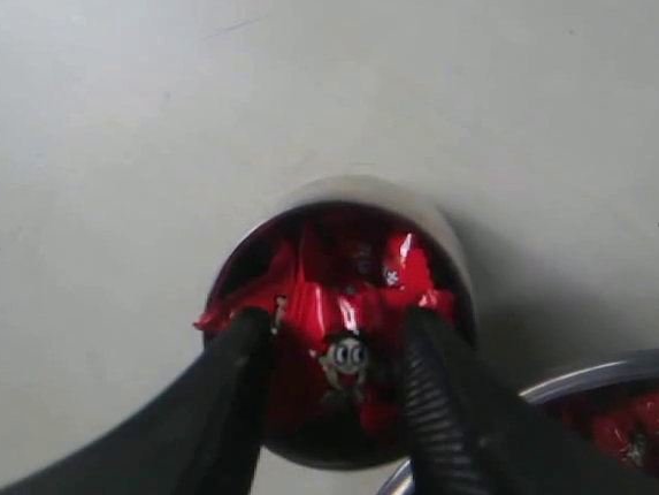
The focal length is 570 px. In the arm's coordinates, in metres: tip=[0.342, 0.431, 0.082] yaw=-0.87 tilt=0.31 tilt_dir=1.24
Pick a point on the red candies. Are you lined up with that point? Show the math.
Red candies: pixel (342, 359)
Where the gripper would land: (342, 334)
Offset right in the picture ~ 0.000 m
Offset up in the picture ~ -0.006 m
Picture right, in the arm's axes = (cos(yaw), sin(yaw)) = (cos(-0.87), sin(-0.87)) = (0.645, -0.764)
Picture up, in the arm's axes = (-sin(yaw), cos(yaw)) = (0.764, 0.645)
Move = offset right * picture right + offset up * picture up = 0.000 * (0.645, -0.764) + (-0.006) * (0.764, 0.645) = (-0.005, -0.004) m
Goal = tip + move = (0.342, 0.431) + (-0.005, -0.004) = (0.337, 0.427) m
Length of the move = sqrt((-0.005)**2 + (-0.004)**2) = 0.006 m
Lined up (within 0.02 m)? 0.006 < 0.02, so yes
